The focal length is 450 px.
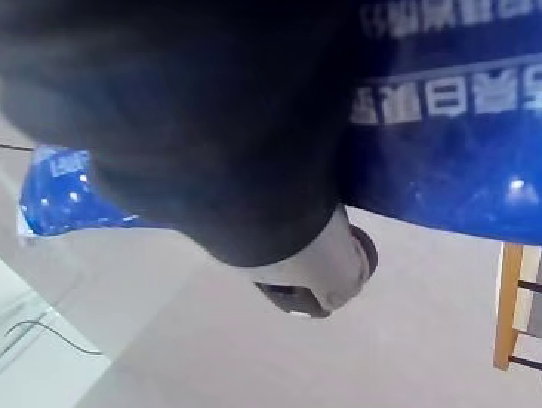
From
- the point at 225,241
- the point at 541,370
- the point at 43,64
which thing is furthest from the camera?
the point at 541,370

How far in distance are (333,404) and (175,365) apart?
37.5cm

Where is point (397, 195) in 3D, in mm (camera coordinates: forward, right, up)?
(77, 23, 2)

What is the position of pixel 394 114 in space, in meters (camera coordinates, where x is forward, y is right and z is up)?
(0.073, 0.021, 0.015)

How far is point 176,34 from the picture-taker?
0.06m

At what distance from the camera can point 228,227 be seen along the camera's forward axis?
0.259 feet

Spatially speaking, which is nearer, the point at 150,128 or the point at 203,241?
the point at 150,128

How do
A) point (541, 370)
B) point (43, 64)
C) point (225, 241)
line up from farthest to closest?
point (541, 370), point (225, 241), point (43, 64)

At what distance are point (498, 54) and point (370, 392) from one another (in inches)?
32.72

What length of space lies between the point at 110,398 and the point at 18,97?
1248 mm

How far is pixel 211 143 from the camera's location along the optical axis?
6.6cm

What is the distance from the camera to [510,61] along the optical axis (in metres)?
0.07

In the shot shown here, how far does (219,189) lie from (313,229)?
0.85 inches

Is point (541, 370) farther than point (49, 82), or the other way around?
point (541, 370)

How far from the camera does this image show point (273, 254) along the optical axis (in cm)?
8.5

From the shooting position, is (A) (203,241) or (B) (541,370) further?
(B) (541,370)

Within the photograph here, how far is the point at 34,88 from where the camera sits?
6.8 cm

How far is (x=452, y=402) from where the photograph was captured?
69.5 cm

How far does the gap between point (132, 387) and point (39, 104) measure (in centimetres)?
121.2

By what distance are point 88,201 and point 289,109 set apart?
2.95 inches

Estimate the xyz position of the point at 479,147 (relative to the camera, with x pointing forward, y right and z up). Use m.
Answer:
(0.068, 0.033, 0.009)

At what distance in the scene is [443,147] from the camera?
0.07m

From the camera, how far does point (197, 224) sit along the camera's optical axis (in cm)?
8.1
